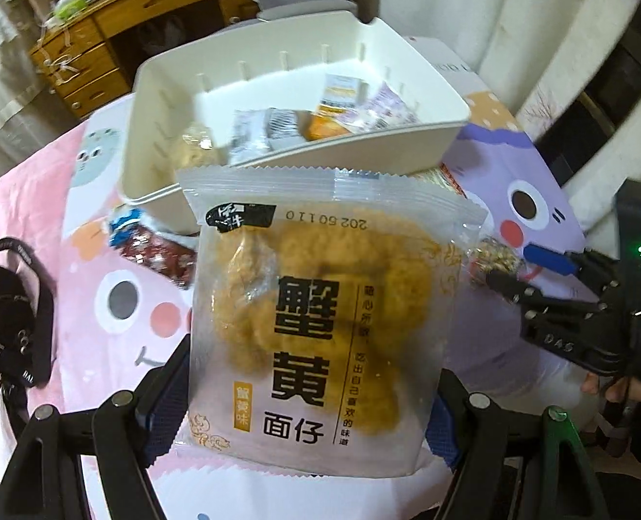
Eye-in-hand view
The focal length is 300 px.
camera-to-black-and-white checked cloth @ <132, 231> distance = No black-and-white checked cloth visible.
the surface at <229, 416> depth value = 8 cm.
pixel of the white bin = <401, 146>
